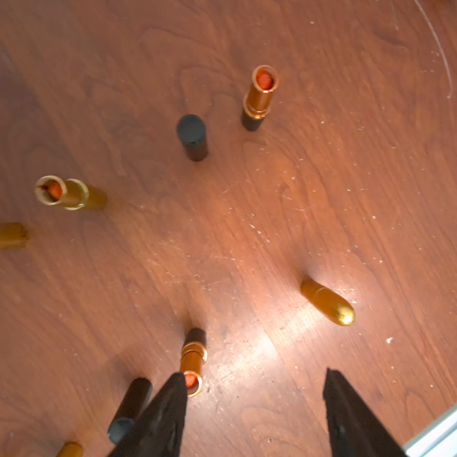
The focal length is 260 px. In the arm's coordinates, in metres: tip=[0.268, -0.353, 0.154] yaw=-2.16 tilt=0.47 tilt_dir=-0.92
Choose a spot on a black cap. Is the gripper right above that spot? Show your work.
Black cap: at (132, 408)
Going straight down, the gripper lands at: (233, 289)
Error right in the picture: about -0.078 m
Error up in the picture: about -0.074 m
Picture right, in the arm's axes = (cos(yaw), sin(yaw)) = (cos(-2.16), sin(-2.16)) = (-0.556, -0.831)
Picture up, in the arm's axes = (-sin(yaw), cos(yaw)) = (0.831, -0.556)
Move = error right * picture right + error up * picture up = -0.078 * (-0.556, -0.831) + (-0.074) * (0.831, -0.556) = (-0.018, 0.106) m
New position = tip + move = (0.268, -0.353) + (-0.018, 0.106) = (0.250, -0.247) m
Length of the move = sqrt((-0.018)^2 + 0.106^2) = 0.108 m
Lined up (within 0.02 m)? 0.108 >= 0.02, so no
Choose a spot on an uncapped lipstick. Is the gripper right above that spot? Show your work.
Uncapped lipstick: at (192, 361)
Going straight down, the gripper lands at: (233, 289)
Error right in the picture: about -0.032 m
Error up in the picture: about -0.038 m
Picture right, in the arm's axes = (cos(yaw), sin(yaw)) = (cos(-2.16), sin(-2.16)) = (-0.556, -0.831)
Picture up, in the arm's axes = (-sin(yaw), cos(yaw)) = (0.831, -0.556)
Move = error right * picture right + error up * picture up = -0.032 * (-0.556, -0.831) + (-0.038) * (0.831, -0.556) = (-0.014, 0.048) m
New position = tip + move = (0.268, -0.353) + (-0.014, 0.048) = (0.254, -0.305) m
Length of the move = sqrt((-0.014)^2 + 0.048^2) = 0.050 m
Lined up (within 0.02 m)? 0.050 >= 0.02, so no
